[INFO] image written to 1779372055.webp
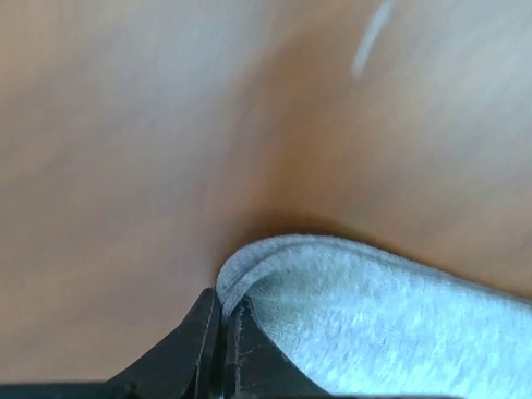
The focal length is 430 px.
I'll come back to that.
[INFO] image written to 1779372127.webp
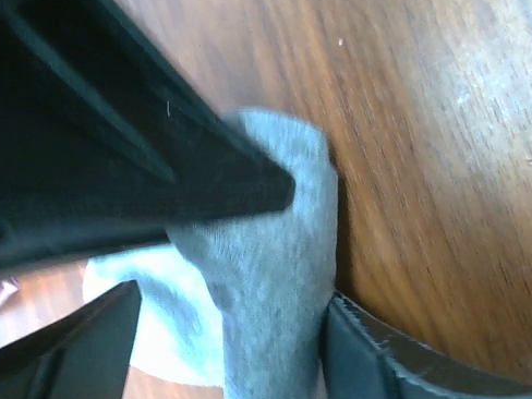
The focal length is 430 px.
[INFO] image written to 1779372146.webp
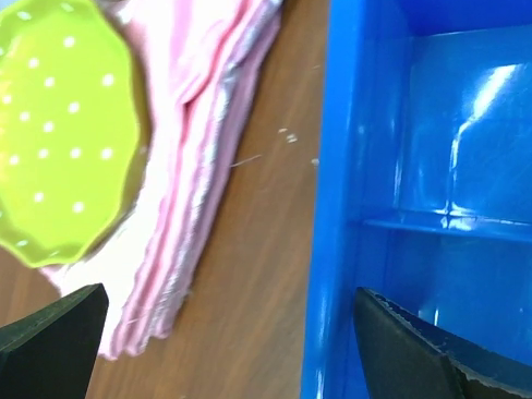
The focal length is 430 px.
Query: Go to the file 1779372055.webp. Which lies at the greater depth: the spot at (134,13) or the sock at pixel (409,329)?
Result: the sock at pixel (409,329)
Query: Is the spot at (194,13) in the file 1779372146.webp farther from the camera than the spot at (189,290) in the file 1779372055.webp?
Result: yes
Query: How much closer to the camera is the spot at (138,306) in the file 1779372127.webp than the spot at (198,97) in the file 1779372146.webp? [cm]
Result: 6.4 centimeters
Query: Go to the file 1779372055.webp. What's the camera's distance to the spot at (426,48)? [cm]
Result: 10.9 centimeters
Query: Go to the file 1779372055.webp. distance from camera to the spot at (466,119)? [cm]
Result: 11.6 centimeters
